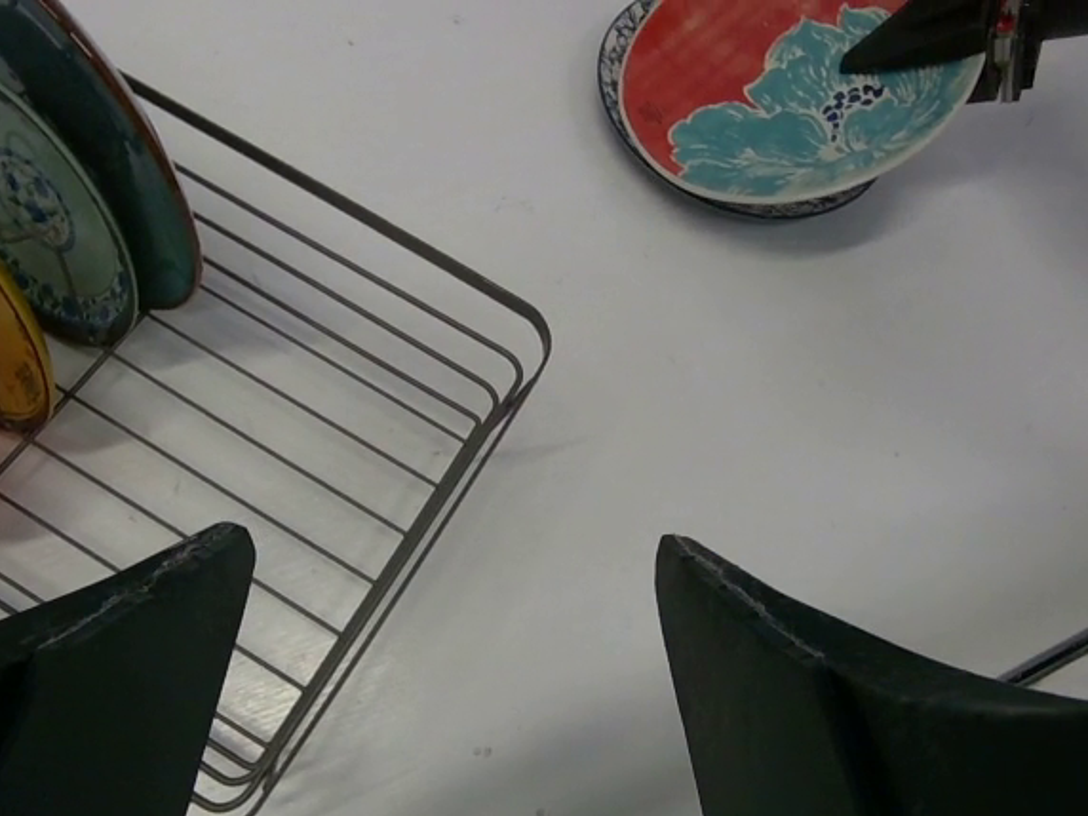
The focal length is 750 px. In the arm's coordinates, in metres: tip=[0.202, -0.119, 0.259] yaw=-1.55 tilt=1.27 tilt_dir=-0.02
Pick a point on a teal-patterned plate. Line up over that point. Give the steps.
Teal-patterned plate: at (14, 200)
Going straight down, the gripper lands at: (402, 680)
Error right in the image ~ -0.204 m
Error up in the image ~ 0.212 m
Image right, in the arm's axes = (cos(yaw), sin(yaw)) = (cos(-1.55), sin(-1.55)) = (0.021, -1.000)
Image up, in the arm's axes = (-sin(yaw), cos(yaw)) = (1.000, 0.021)
Move = error right * image right + error up * image up = -0.204 * (0.021, -1.000) + 0.212 * (1.000, 0.021) = (0.208, 0.208) m
Goal = tip + move = (0.202, -0.119) + (0.208, 0.208) = (0.410, 0.089) m
Length of the move = sqrt(0.208**2 + 0.208**2) = 0.294 m
Already lined up (within 0.02 m)? 0.294 >= 0.02, so no
